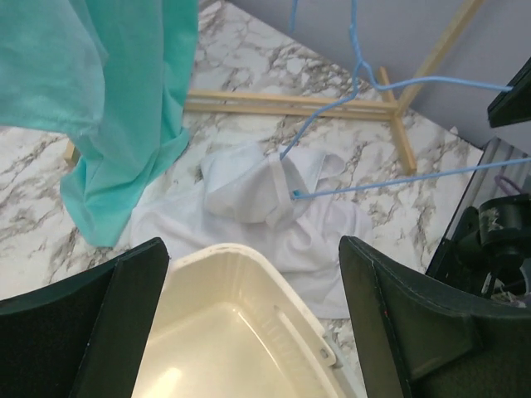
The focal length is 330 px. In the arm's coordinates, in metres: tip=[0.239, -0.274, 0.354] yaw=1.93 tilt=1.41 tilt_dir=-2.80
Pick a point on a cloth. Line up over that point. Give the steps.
Cloth: pixel (96, 70)
Going straight down, the gripper lands at: (233, 341)
Error right in the picture: about -0.135 m
Error up in the picture: about 0.184 m
Picture right, in the arm's axes = (cos(yaw), sin(yaw)) = (cos(1.93), sin(1.93)) = (-0.352, 0.936)
Picture up, in the arm's axes = (-sin(yaw), cos(yaw)) = (-0.936, -0.352)
Move = error right * picture right + error up * picture up = -0.135 * (-0.352, 0.936) + 0.184 * (-0.936, -0.352) = (-0.125, -0.191) m
New position = tip + move = (0.239, -0.274) + (-0.125, -0.191) = (0.114, -0.465) m
Length of the move = sqrt((-0.125)^2 + (-0.191)^2) = 0.228 m
Already lined up (within 0.02 m)? 0.228 >= 0.02, so no
